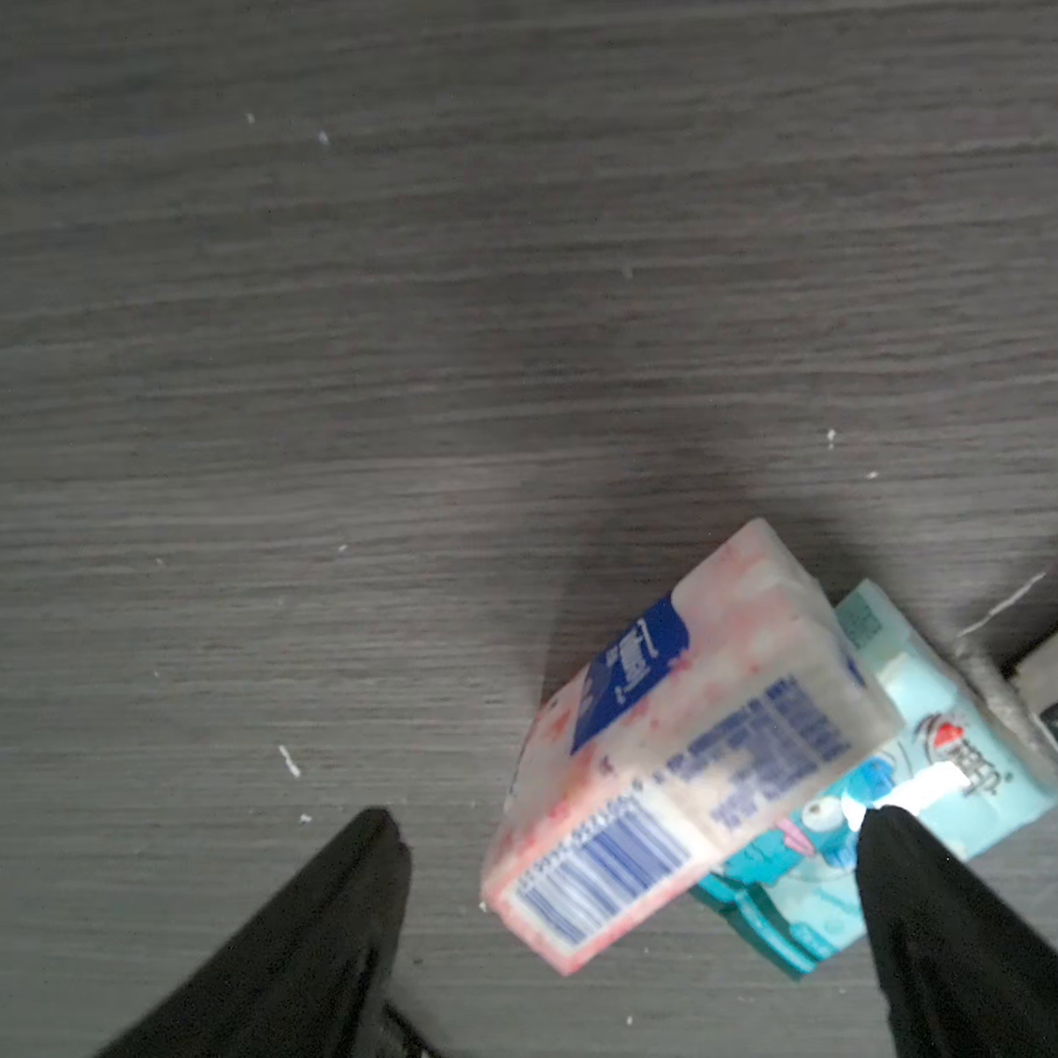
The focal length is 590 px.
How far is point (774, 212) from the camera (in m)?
0.118
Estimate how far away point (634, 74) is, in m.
0.113
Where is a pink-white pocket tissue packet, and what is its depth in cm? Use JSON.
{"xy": [725, 711], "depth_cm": 9.1}
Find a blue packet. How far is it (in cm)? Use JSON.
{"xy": [784, 890], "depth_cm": 12.6}
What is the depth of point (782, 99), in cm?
11.3
